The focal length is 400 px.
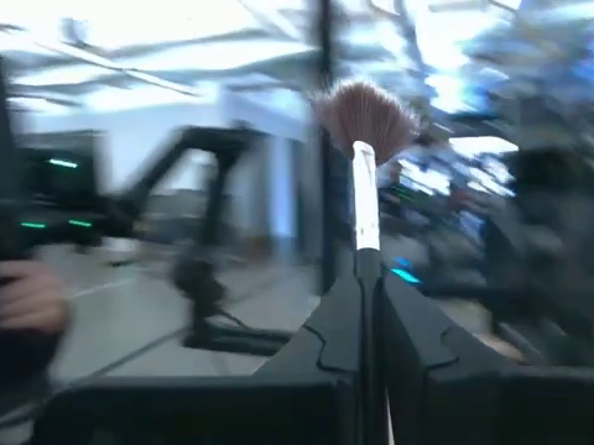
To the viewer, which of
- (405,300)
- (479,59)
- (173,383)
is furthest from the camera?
(479,59)

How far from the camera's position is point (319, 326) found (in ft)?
0.24

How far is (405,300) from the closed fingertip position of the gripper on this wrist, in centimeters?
2.3

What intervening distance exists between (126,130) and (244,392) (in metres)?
5.29

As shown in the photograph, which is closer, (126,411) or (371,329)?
(126,411)

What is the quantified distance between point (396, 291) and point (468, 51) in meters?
4.05

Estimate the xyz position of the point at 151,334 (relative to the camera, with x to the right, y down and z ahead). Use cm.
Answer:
(-106.1, 82.5, 303.1)

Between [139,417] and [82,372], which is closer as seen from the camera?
[139,417]

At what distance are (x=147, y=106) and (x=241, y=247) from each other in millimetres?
2130

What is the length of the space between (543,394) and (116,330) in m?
3.47

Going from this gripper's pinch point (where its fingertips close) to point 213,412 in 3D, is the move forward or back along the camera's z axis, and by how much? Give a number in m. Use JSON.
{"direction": "back", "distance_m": 0.072}

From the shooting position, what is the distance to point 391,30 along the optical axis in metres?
3.72

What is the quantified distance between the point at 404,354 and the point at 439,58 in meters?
4.08

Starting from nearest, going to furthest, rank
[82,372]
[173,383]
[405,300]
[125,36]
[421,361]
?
[173,383] < [421,361] < [405,300] < [82,372] < [125,36]

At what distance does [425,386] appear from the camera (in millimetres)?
61

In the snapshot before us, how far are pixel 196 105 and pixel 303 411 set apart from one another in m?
5.18

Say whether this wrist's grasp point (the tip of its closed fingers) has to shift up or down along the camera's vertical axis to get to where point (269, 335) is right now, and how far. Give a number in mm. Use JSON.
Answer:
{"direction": "down", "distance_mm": 179}

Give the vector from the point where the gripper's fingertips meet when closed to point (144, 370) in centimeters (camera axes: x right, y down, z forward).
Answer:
(-92.6, 86.7, 235.5)

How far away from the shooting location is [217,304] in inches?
29.15

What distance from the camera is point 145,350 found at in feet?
8.98

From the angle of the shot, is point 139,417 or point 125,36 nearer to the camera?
point 139,417

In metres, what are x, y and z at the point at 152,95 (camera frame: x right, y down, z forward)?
(-1.655, -1.467, 4.785)

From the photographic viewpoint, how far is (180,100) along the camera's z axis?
483.9cm

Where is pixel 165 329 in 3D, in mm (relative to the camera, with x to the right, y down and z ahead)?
(-987, 810, 3107)

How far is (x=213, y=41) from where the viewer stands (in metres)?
4.46

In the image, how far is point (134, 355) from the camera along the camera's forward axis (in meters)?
2.68

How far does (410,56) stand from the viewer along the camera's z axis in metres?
3.72
